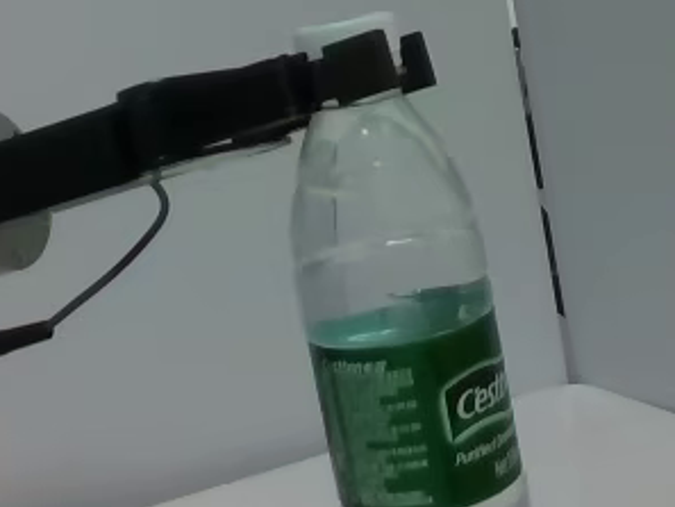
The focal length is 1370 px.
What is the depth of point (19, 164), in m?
0.436
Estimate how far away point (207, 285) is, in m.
0.846
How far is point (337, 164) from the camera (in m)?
0.438
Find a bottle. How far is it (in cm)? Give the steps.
Position in the image: (392, 283)
Edges: (313, 362), (496, 329)
Apparent size = √((496 - 313)² + (362 - 329)²) = 186 px
Actual size ≈ 6.0 cm
Depth = focal length · actual size / apparent size = 1370 · 6.0 / 186 = 44.2 cm
